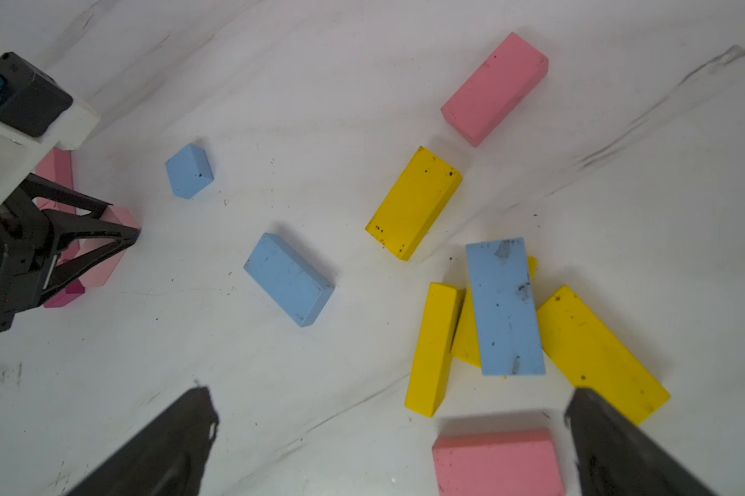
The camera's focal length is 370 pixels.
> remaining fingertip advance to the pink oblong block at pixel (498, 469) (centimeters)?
Still 4.6 cm.
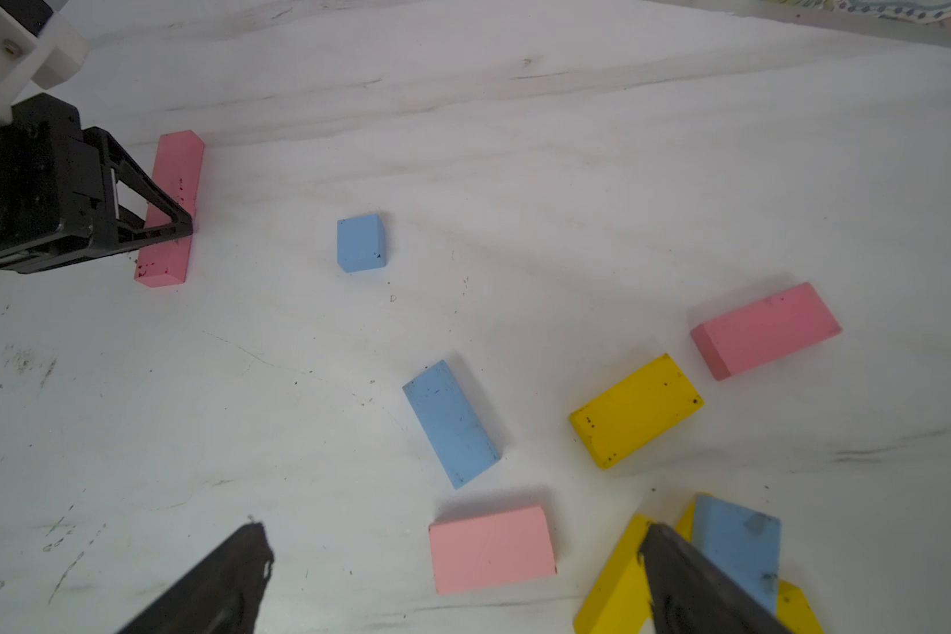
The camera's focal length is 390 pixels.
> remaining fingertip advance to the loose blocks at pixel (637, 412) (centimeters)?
Still 10.0 cm.
